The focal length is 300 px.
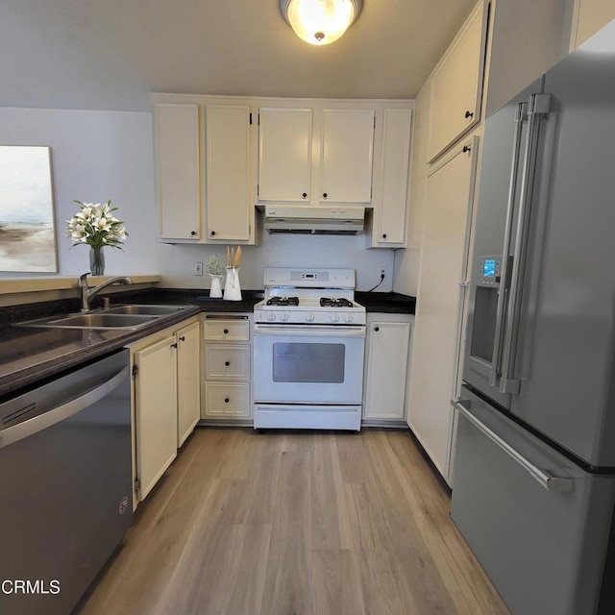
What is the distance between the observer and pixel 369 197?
7.73 ft

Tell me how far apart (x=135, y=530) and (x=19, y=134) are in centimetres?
321

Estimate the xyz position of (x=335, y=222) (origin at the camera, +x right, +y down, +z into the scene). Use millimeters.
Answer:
(222, -666, 2383)

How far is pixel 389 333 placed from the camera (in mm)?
2201

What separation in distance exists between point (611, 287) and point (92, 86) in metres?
3.13

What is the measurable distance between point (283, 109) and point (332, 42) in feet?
2.34

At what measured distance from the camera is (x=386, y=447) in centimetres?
209

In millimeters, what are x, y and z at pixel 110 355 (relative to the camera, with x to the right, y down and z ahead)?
(-748, 180, 1152)

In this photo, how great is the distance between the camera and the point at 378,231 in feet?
7.84

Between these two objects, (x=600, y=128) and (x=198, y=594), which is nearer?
(x=600, y=128)

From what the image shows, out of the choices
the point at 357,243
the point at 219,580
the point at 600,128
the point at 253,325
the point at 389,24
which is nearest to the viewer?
the point at 600,128

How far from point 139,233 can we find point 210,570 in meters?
2.54

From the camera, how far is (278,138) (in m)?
2.31

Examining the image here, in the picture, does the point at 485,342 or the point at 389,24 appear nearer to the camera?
the point at 485,342

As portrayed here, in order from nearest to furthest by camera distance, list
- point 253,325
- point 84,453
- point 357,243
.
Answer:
point 84,453, point 253,325, point 357,243

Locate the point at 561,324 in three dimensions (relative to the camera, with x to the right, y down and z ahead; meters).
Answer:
(0.67, 0.04, 0.80)

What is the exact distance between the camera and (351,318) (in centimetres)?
211

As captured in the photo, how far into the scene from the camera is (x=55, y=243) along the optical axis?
264cm

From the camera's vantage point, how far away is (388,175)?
233 centimetres

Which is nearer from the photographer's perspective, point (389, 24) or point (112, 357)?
point (112, 357)

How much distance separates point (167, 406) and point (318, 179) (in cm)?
188

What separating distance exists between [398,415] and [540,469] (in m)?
1.50

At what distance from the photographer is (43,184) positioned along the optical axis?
2.62 m
